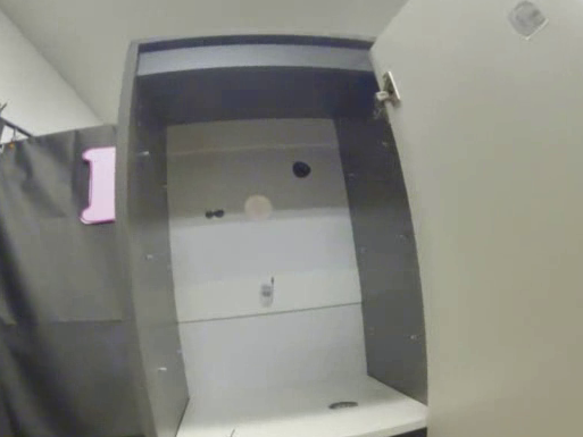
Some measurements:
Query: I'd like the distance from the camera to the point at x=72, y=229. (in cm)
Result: Approx. 100.6 cm
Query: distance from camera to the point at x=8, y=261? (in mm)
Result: Approx. 879 mm
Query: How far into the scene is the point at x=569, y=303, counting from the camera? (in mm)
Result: Approx. 218 mm
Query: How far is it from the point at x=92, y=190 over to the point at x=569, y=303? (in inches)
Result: Approx. 49.5 in
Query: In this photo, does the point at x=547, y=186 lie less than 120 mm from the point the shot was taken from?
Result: No
